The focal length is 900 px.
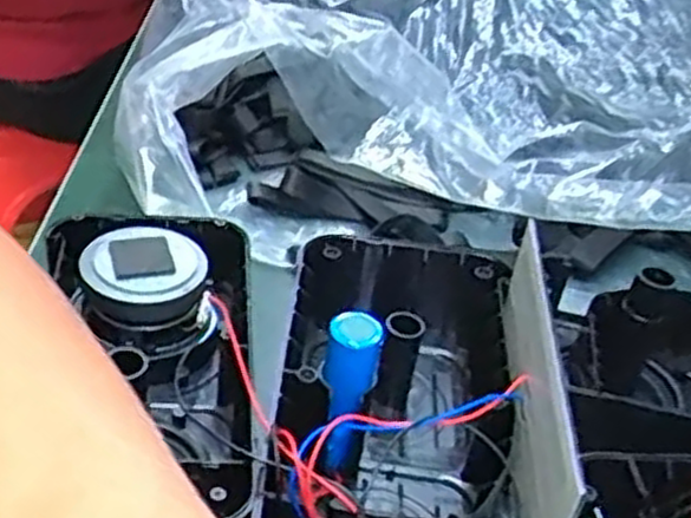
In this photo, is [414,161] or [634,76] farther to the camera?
[634,76]

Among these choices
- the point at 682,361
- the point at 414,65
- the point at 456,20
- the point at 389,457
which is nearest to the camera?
the point at 389,457

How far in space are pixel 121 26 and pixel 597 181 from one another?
26.19 inches

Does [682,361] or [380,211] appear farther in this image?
[380,211]

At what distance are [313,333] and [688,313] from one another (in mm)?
170

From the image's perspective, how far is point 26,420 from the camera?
0.194m

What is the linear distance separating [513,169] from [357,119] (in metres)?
0.093

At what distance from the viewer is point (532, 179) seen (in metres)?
0.500

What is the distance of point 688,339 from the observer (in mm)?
433

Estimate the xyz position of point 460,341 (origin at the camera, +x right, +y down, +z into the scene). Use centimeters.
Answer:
(5.2, 3.8, 41.9)

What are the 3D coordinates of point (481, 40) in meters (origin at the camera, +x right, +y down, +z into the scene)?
(0.091, -0.149, 0.630)

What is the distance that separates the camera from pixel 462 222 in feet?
1.723

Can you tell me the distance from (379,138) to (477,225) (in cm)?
7.6

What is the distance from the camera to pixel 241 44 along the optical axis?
0.522 meters

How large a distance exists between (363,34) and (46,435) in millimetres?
396

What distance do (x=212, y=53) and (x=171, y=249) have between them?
6.80 inches

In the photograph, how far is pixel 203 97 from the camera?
0.528 metres

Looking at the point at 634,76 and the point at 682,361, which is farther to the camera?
the point at 634,76

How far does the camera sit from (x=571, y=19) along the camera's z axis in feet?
2.098

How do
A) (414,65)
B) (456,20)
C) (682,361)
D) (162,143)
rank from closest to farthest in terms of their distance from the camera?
1. (682,361)
2. (162,143)
3. (414,65)
4. (456,20)

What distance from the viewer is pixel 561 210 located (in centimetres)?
48.5

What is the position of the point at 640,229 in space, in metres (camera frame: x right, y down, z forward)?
(0.154, -0.015, 0.493)

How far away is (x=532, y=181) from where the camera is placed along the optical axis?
1.637ft
